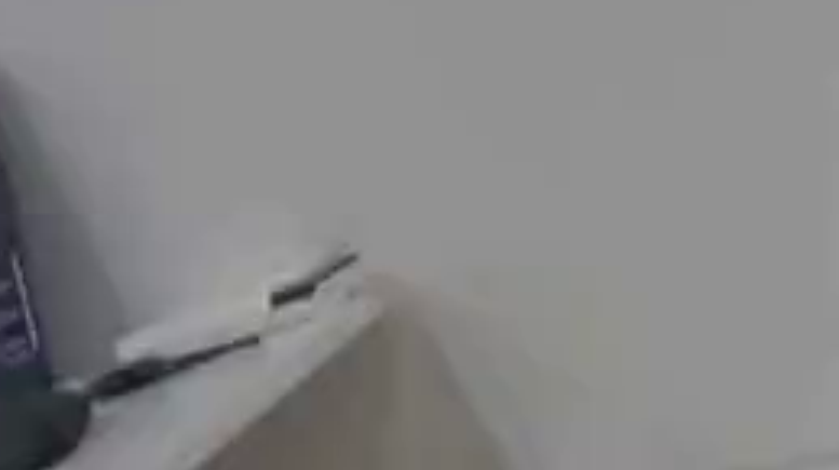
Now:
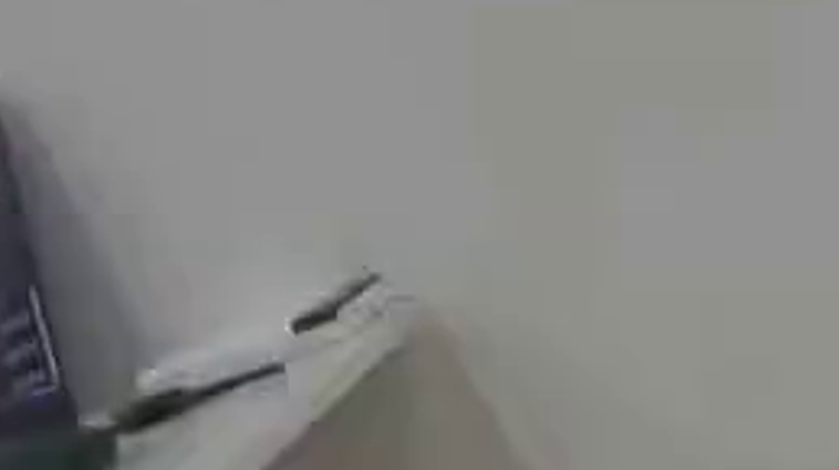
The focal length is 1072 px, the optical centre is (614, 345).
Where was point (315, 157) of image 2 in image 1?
[298, 134]
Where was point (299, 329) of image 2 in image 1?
[277, 303]
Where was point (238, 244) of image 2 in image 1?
[218, 218]
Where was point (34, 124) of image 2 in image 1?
[20, 92]
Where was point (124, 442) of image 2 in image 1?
[99, 407]
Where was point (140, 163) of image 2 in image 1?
[125, 134]
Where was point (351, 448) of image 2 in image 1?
[325, 423]
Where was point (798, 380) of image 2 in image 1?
[764, 370]
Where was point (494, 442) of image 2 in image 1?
[465, 421]
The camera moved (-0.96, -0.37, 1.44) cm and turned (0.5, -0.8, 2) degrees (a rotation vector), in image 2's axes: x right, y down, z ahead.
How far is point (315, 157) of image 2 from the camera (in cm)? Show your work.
In image 1: (298, 134)
Lens distortion: small
With the camera's turn undone = (298, 134) rotated by (-0.5, 0.8, -2) degrees = (308, 155)
Parallax in x = 308 − 315 = -7 px, too small to triangulate
Depth by eye ≈ 73.5 cm
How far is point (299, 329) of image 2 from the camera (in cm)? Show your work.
In image 1: (277, 303)
Lens distortion: small
With the camera's turn undone = (277, 303) rotated by (-0.5, 0.8, -2) degrees = (292, 324)
Parallax in x = 292 − 299 = -7 px, too small to triangulate
Depth by eye ≈ 68.9 cm
